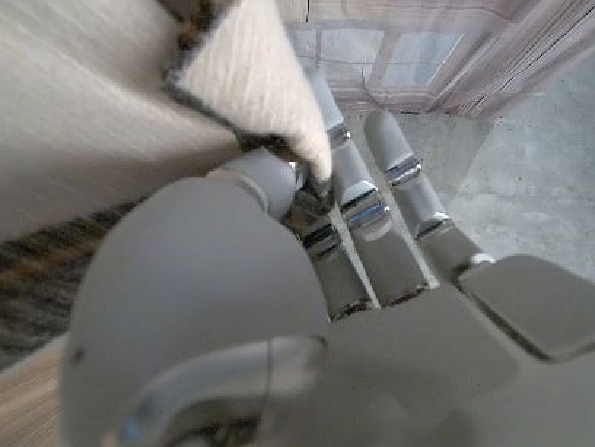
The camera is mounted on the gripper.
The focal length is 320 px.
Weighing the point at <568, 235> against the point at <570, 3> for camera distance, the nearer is the point at <570, 3>.
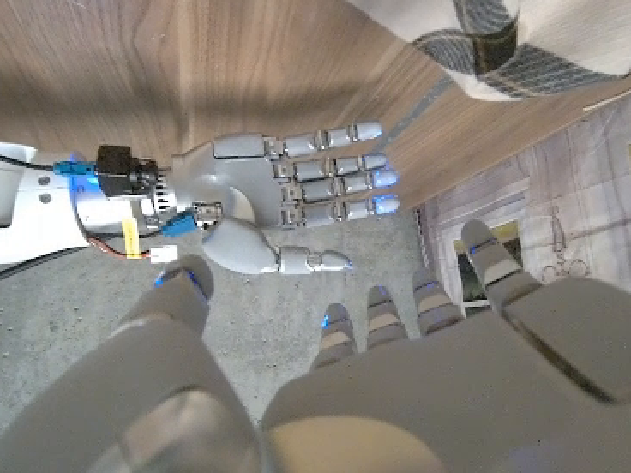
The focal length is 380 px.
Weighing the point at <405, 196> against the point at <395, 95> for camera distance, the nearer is the point at <395, 95>.
